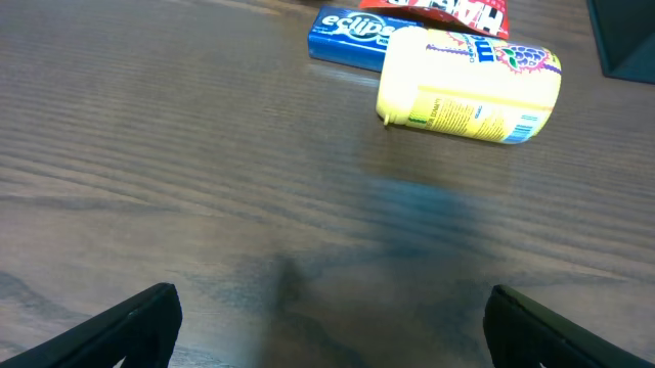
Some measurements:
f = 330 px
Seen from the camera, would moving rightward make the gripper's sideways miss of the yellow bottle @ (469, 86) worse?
No
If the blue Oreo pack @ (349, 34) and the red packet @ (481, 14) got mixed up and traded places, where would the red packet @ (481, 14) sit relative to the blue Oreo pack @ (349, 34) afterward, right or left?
Left
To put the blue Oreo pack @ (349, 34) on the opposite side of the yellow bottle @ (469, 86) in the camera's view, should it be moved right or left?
Right
